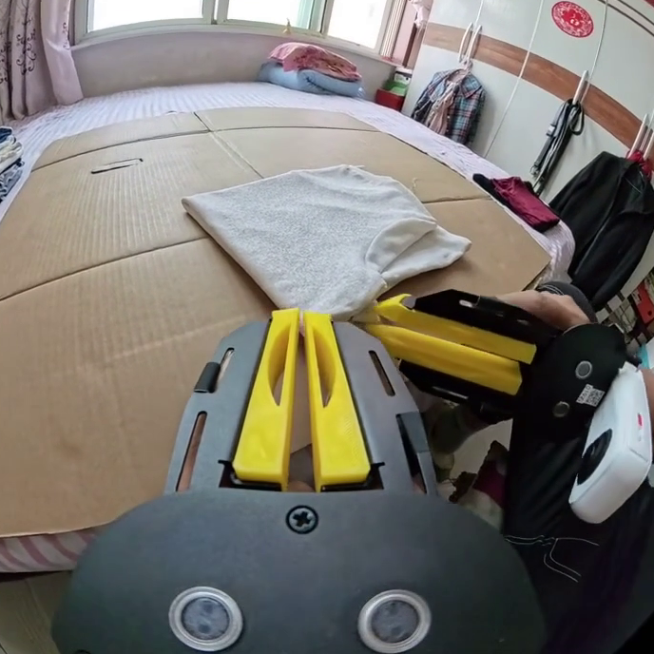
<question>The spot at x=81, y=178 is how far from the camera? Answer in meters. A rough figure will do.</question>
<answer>About 0.47 m.</answer>
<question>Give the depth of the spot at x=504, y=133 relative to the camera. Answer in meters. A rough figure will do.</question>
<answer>About 2.09 m.</answer>
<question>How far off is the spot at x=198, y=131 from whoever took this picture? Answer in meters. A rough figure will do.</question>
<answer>About 0.78 m.</answer>
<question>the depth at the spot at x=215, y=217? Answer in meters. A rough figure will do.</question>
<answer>About 0.41 m.</answer>
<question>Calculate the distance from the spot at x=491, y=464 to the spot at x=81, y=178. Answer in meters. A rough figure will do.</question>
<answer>About 1.49 m.</answer>
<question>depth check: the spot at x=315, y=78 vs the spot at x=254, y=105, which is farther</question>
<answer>The spot at x=315, y=78.</answer>
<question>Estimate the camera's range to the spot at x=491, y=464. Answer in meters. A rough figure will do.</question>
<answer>About 0.70 m.</answer>
